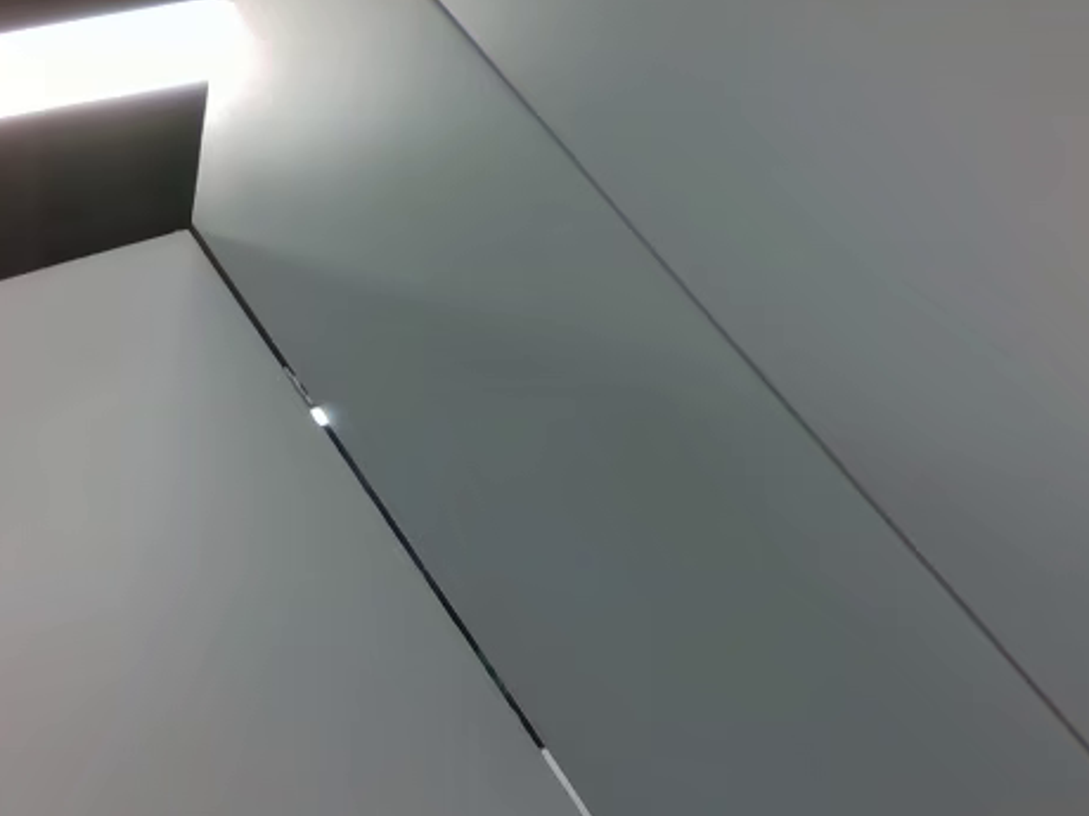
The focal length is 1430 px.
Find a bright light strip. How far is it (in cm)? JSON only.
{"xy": [183, 43], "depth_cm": 203.0}
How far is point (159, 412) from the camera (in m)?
1.125
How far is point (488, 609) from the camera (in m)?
1.027
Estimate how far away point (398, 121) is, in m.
0.931
